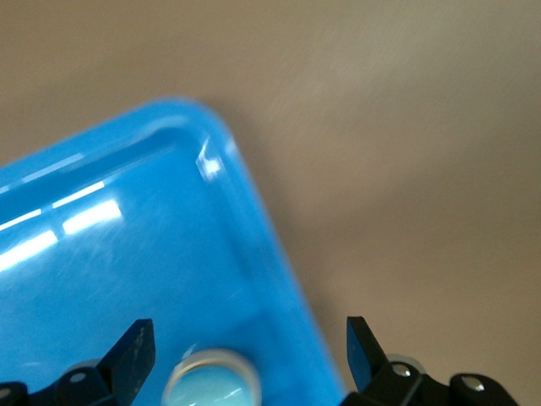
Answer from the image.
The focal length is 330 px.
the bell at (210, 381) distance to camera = 8.4 in
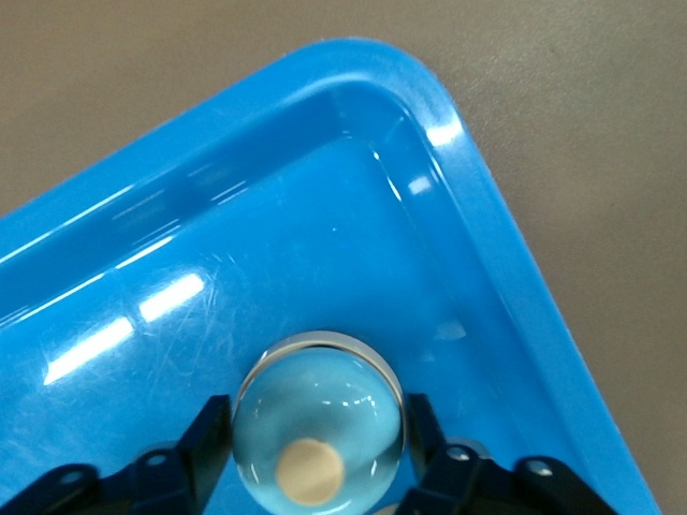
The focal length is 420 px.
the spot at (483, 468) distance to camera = 4.3 in
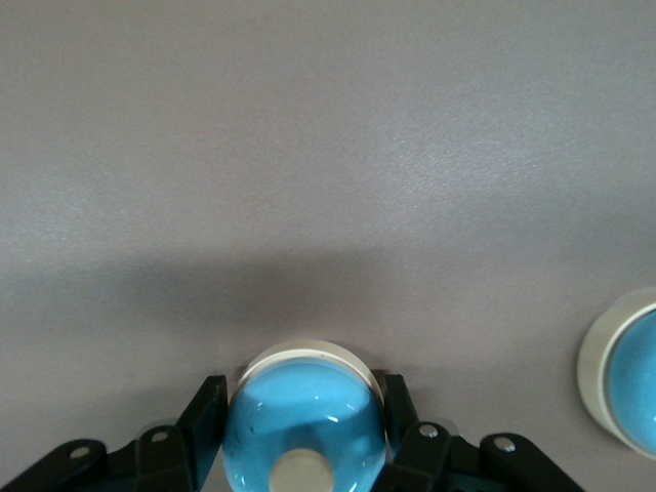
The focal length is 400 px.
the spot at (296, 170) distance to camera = 6.2 in
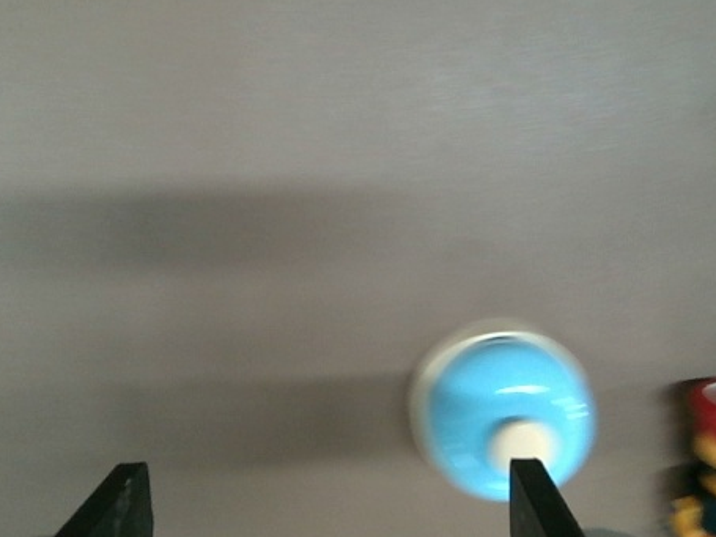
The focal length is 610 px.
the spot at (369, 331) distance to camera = 9.2 in
